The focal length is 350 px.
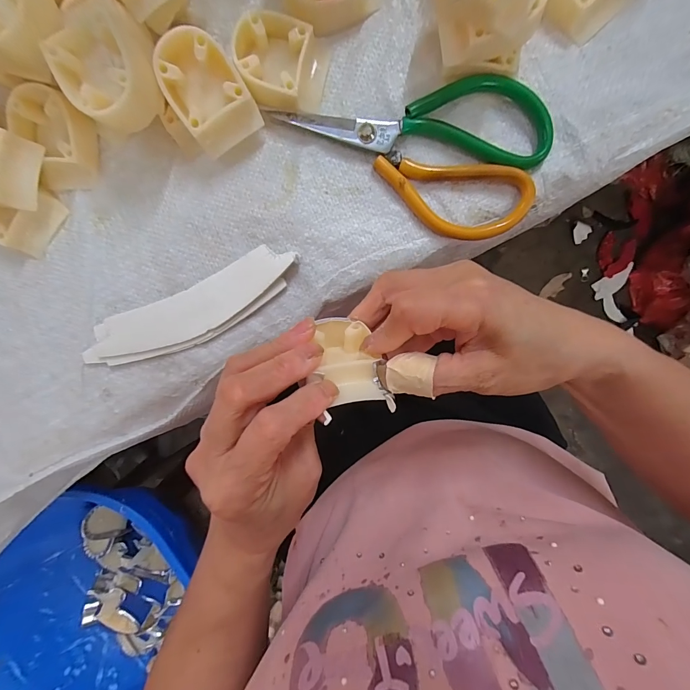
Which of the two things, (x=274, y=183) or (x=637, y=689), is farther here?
(x=274, y=183)

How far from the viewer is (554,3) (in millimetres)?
223

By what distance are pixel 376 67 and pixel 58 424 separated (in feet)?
1.156

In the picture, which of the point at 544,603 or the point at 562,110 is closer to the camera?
the point at 544,603

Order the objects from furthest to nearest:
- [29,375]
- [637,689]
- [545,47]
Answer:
[29,375] > [545,47] > [637,689]

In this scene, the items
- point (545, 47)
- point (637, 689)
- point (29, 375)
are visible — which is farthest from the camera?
point (29, 375)

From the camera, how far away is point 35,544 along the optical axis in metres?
0.592

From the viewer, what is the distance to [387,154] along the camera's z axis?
240 millimetres

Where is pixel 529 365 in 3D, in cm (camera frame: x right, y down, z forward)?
(8.8, 1.0, 16.6)

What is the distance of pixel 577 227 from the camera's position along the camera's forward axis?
90.2 centimetres

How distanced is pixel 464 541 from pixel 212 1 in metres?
0.396

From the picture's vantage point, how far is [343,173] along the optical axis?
0.250 m

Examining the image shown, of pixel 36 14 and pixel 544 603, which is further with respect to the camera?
pixel 36 14

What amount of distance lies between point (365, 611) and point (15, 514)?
1.070ft

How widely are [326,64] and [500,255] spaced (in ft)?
2.774

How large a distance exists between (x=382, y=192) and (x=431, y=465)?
20.5cm

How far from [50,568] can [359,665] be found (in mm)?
664

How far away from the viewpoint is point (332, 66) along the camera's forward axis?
0.242m

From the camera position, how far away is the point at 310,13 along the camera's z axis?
225 millimetres

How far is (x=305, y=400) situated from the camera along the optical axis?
0.160m

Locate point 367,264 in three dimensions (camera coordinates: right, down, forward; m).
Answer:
(0.016, -0.058, 0.252)

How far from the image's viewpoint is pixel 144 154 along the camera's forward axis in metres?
0.252

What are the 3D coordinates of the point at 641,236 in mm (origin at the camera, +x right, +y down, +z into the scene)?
(775, -284, 907)
